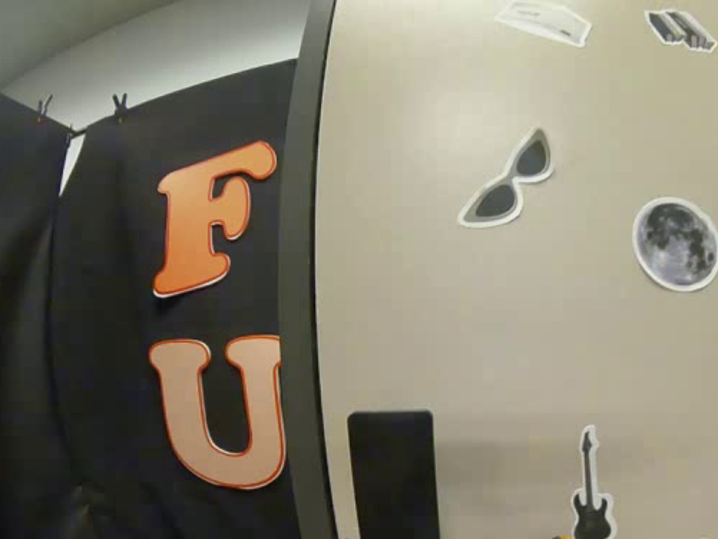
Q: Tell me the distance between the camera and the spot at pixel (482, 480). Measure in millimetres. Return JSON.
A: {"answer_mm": 156}
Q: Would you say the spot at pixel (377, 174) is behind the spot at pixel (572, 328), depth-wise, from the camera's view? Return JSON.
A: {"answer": true}
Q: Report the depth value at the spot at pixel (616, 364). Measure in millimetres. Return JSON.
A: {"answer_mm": 155}
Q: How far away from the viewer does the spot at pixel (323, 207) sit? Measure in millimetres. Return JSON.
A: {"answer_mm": 199}
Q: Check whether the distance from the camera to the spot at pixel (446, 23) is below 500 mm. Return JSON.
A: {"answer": true}
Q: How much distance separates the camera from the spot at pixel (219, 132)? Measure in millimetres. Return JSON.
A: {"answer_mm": 885}
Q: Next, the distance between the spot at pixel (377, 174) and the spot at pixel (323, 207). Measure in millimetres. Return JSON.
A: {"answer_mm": 28}
